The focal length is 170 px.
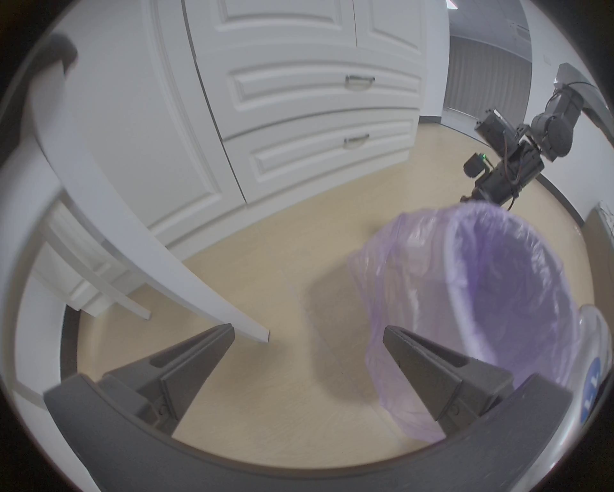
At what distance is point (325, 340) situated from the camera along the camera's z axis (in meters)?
0.290

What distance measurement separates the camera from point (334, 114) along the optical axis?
1.259 ft

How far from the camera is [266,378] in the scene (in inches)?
9.93

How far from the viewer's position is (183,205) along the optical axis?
347 mm

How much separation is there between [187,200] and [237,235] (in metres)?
0.183

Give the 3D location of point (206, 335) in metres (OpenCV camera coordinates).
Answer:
(-0.053, 0.047, 0.073)

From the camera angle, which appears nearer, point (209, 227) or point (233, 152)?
point (233, 152)

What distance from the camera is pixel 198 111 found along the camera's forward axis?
235 mm

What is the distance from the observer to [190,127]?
0.248 metres

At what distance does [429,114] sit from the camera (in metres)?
1.264

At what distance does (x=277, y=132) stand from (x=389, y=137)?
0.461 meters

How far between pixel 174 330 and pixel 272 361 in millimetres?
266

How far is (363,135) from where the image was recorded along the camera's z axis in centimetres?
47.8

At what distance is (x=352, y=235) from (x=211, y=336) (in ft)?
1.358

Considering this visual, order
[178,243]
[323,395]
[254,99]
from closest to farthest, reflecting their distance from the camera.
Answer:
[323,395]
[254,99]
[178,243]

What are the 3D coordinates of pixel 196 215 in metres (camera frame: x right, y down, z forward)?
(-0.289, -0.082, 0.382)

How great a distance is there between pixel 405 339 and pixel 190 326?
1.435ft

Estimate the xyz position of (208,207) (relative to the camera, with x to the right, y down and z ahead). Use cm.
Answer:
(-25.8, -10.3, 38.7)

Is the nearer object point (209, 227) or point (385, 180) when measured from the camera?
point (209, 227)

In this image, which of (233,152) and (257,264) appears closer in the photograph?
(233,152)

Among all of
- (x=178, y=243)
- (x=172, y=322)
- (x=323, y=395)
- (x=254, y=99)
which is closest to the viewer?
(x=323, y=395)

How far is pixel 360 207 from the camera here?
20.06 inches

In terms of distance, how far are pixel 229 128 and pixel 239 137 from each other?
0.032 meters
